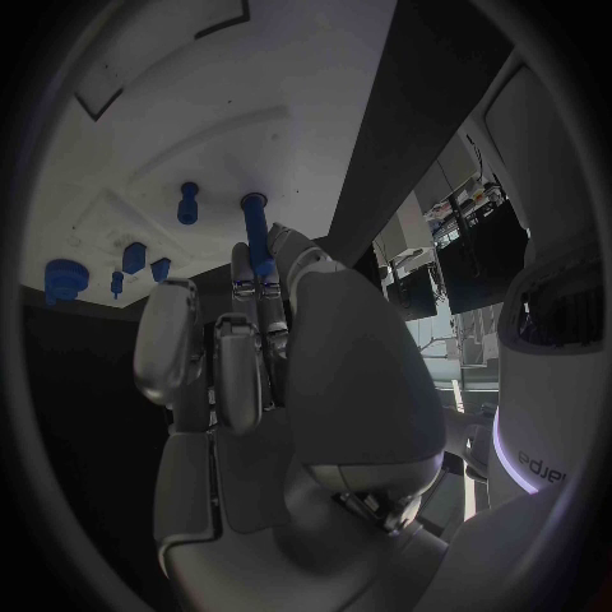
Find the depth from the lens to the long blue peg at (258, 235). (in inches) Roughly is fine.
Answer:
5 in
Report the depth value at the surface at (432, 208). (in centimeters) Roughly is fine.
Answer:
77 cm
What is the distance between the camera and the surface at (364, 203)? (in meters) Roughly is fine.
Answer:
0.19 m
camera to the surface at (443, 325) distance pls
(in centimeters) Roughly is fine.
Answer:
282 cm
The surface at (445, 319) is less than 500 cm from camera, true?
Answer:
yes
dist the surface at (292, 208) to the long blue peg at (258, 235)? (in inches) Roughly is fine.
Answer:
2 in
